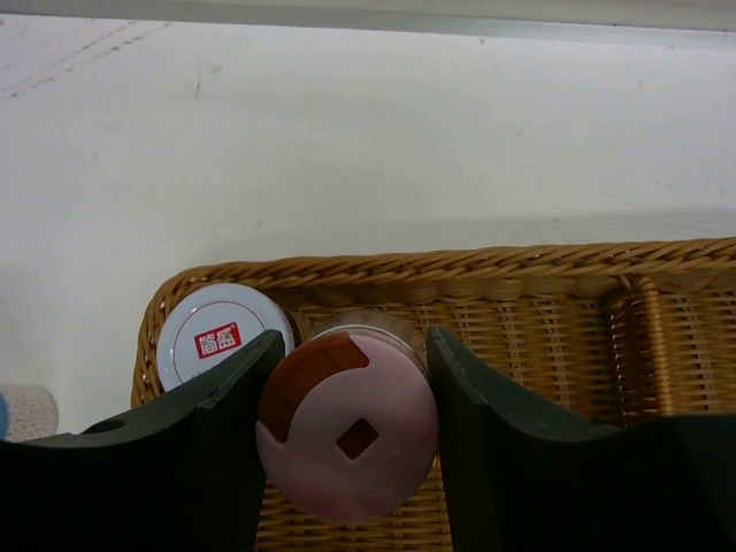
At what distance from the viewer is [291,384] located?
0.10m

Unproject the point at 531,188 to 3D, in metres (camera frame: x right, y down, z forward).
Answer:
(0.110, -0.063, 0.308)

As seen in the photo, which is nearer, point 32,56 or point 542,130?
point 542,130

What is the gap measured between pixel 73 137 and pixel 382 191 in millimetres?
266

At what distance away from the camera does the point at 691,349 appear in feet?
0.86

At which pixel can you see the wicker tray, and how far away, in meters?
(483, 270), 0.238 meters

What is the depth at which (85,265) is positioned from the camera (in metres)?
0.34

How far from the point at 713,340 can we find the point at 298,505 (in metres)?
0.27

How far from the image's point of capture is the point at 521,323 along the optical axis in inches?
10.92

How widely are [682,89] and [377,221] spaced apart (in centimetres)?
23.2

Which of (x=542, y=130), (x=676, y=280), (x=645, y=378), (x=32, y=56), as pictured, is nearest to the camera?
(x=645, y=378)

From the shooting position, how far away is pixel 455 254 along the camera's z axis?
0.24 m

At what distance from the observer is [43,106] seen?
15.10 inches

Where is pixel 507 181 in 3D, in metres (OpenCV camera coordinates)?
(0.095, -0.068, 0.311)

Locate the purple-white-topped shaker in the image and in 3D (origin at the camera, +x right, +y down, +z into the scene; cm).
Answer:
(385,420), at (0.3, 3.1, 9.9)

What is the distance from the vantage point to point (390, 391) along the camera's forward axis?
0.10 meters

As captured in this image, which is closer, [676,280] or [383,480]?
[383,480]

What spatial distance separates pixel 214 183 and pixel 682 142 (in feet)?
1.09

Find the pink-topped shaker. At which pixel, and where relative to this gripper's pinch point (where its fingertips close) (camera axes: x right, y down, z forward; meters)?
[357,443], offset (0.002, 0.017, -0.050)

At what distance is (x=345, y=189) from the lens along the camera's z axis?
1.070 ft
